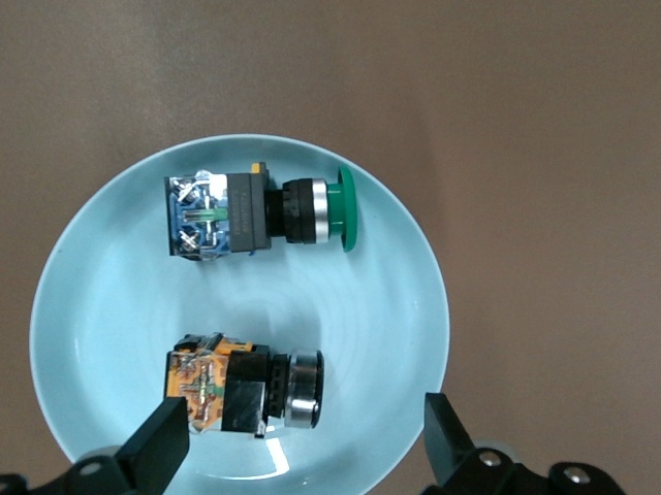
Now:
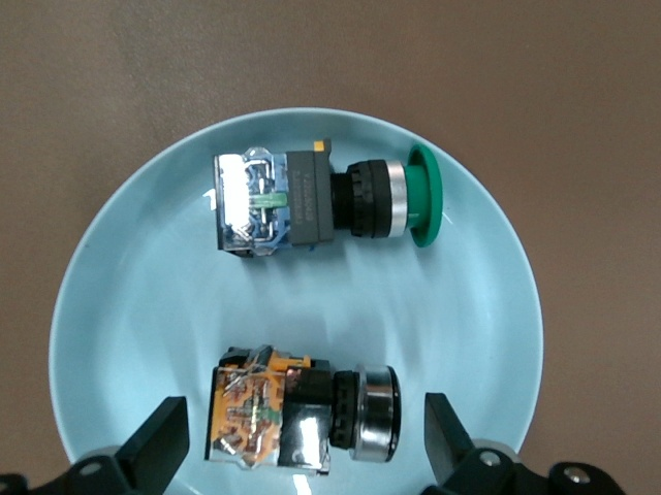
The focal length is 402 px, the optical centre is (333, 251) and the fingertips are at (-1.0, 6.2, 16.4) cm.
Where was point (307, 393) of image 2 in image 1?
[245, 372]
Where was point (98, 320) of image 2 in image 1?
[72, 312]
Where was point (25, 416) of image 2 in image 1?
[10, 392]
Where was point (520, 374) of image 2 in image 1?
[432, 357]
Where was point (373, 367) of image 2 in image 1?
[304, 351]
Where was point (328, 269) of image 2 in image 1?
[270, 268]
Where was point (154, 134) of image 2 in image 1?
[118, 152]
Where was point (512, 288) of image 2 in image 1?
[425, 286]
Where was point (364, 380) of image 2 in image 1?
[294, 361]
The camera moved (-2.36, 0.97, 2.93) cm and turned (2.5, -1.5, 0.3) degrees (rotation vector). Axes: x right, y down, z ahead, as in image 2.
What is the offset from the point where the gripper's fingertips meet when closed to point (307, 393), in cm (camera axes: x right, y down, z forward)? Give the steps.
Same point in image 1: (245, 372)
Lens distortion: small
Corrected for the turn = (245, 372) rotated by (-2.5, 1.5, -0.3) degrees = (255, 391)
Shift in x = 255 - 307 = -52 px
Pixels from centre = 255 - 333 = -78 px
Depth = (focal length · move right - pixels from centre · move ahead) / shift = (402 · (-2.36) - (-78) · 2.93) / (-52) = (-948.72 - (-228.54)) / (-52) = -720.18 / (-52) = 13.8 cm
Right of the camera = (x - centre x) · depth / focal length = (307 - 333) · 13.8 / 402 = -0.9 cm
Down from the camera = (y - centre y) · depth / focal length = (393 - 251) · 13.8 / 402 = 4.9 cm
From the fingertips = (right, down, depth) - fingertips = (-0.9, 4.9, 13.8) - (-1.0, 6.2, 16.4) = (0.1, -1.3, -2.6) cm
Is that point where the fingertips would close? maybe
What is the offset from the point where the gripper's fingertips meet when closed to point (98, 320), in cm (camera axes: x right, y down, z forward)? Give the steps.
Same point in image 1: (72, 312)
Lens distortion: small, but the shift is too small to rely on once the turn is undone
Depth ≈ 15.2 cm
Right of the camera = (x - centre x) · depth / focal length = (98 - 333) · 15.2 / 402 = -8.9 cm
Down from the camera = (y - centre y) · depth / focal length = (320 - 251) · 15.2 / 402 = 2.6 cm
From the fingertips = (right, down, depth) - fingertips = (-8.9, 2.6, 15.2) - (-1.0, 6.2, 16.4) = (-7.9, -3.6, -1.2) cm
Is that point where the fingertips would close? no
